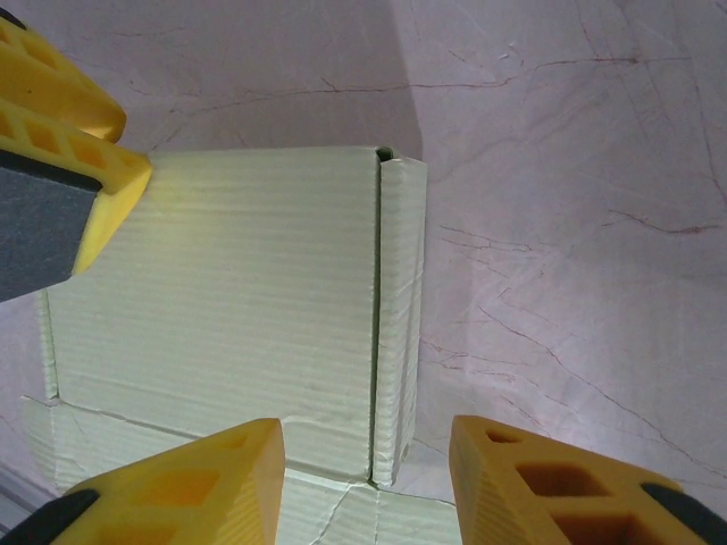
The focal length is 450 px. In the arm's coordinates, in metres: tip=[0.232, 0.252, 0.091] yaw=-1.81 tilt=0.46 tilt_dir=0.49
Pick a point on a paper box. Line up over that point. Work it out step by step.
Paper box: pixel (227, 295)
Spot straight below the gripper: (420, 360)
Gap right in the picture ≈ -0.061 m
Gap up in the picture ≈ 0.021 m
Picture right, in the arm's axes = (cos(yaw), sin(yaw)) = (cos(-1.81), sin(-1.81)) = (-0.237, -0.972)
Picture up, in the arm's axes = (-sin(yaw), cos(yaw)) = (0.972, -0.237)
Move = gap right × picture right + gap up × picture up = -0.061 × (-0.237, -0.972) + 0.021 × (0.972, -0.237) = (0.035, 0.054) m
Goal = tip + move = (0.232, 0.252) + (0.035, 0.054) = (0.267, 0.306) m
Distance to move = √(0.035² + 0.054²) = 0.064 m
Lined up already (within 0.02 m)? 0.064 ≥ 0.02, so no
